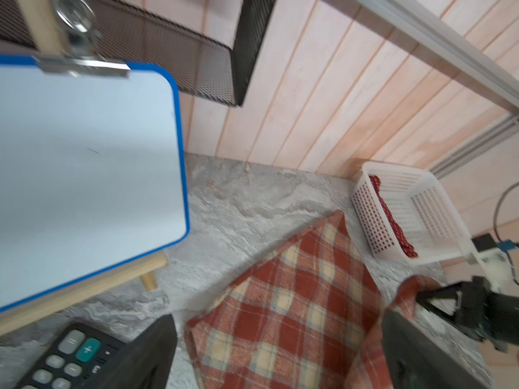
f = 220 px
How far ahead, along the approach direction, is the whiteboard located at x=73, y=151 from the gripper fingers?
About 11.5 centimeters
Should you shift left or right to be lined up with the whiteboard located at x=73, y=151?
Left
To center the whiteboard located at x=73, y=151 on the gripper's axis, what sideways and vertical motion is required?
Left by 16.8 centimeters, up by 4.0 centimeters
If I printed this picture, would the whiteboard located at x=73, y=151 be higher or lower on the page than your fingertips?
Higher
